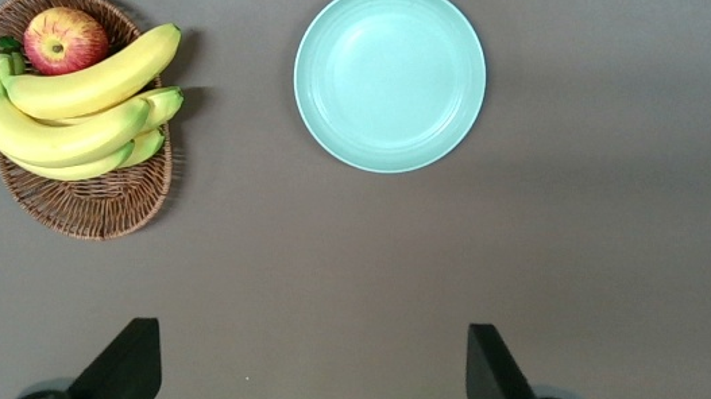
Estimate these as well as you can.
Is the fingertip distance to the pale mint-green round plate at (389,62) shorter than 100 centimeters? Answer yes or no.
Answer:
yes
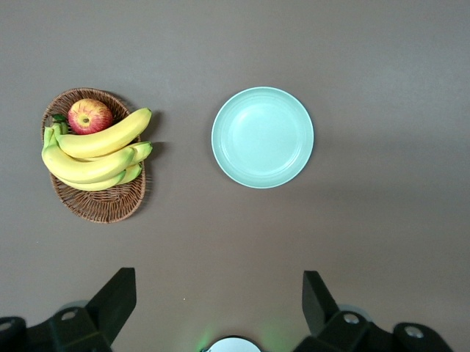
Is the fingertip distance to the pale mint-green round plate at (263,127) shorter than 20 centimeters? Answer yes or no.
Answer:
no
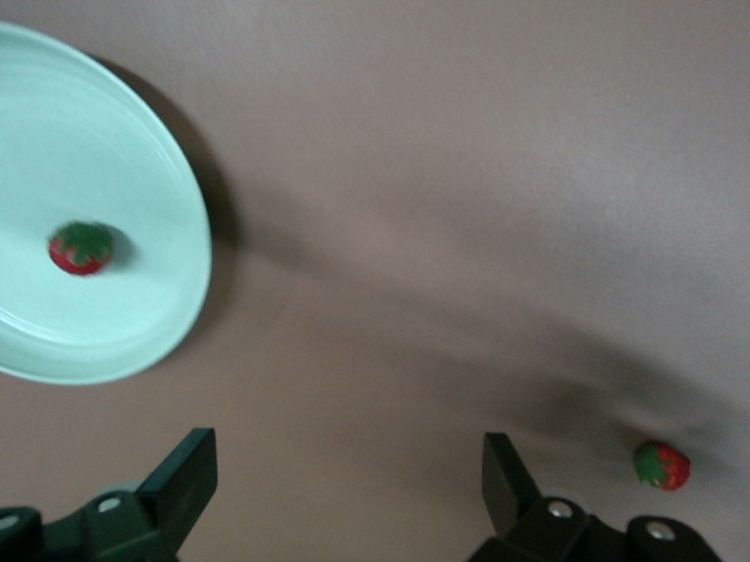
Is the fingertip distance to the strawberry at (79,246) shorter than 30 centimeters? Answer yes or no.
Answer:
yes
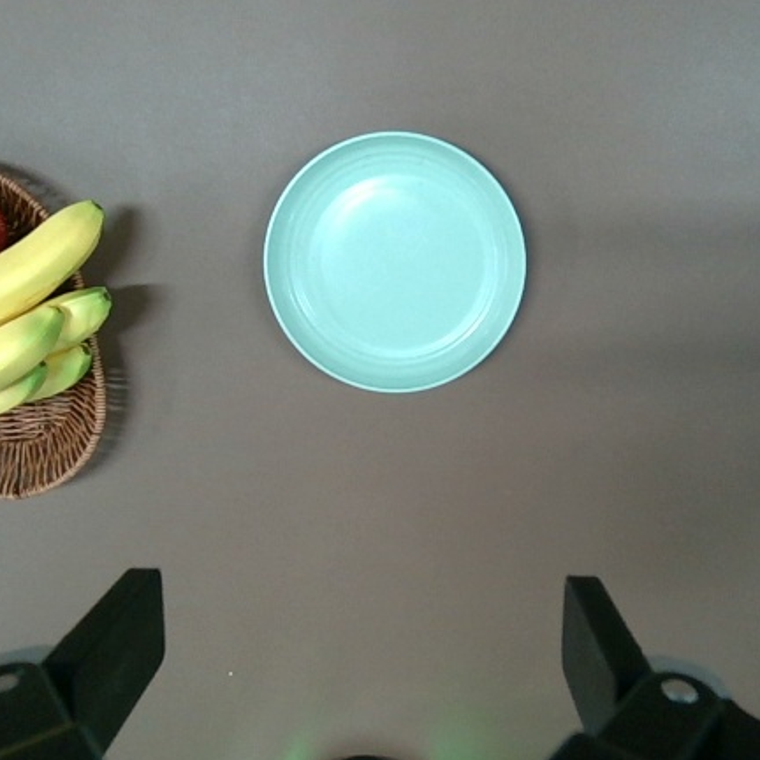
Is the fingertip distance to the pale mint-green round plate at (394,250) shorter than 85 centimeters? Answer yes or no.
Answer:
yes
